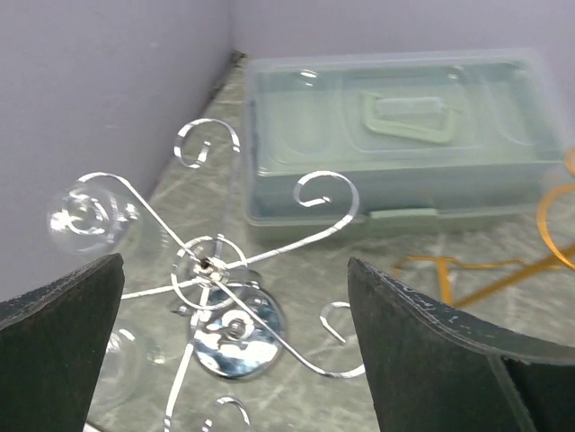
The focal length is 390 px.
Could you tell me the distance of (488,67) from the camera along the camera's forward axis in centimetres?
53.9

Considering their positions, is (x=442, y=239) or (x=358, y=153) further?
(x=442, y=239)

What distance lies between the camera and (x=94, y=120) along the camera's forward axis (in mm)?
474

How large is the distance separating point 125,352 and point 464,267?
543mm

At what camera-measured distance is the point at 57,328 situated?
0.09 meters

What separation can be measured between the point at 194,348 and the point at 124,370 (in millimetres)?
110

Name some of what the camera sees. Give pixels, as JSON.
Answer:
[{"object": "clear wine glass", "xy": [86, 217]}]

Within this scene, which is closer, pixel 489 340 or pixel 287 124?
pixel 489 340

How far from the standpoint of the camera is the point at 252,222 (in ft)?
1.74

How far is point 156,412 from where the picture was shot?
526 millimetres

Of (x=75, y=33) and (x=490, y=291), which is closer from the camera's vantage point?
(x=75, y=33)

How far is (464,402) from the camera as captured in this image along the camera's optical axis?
70 millimetres

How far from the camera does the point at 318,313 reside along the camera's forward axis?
59.9cm

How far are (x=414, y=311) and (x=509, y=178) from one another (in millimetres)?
490

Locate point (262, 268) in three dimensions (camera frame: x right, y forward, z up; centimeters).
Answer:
(-4.1, 62.0, -8.4)

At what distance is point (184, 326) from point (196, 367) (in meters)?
0.06

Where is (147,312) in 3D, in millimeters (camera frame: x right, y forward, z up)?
(-216, 578, -149)

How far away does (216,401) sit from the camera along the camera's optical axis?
1.764 feet
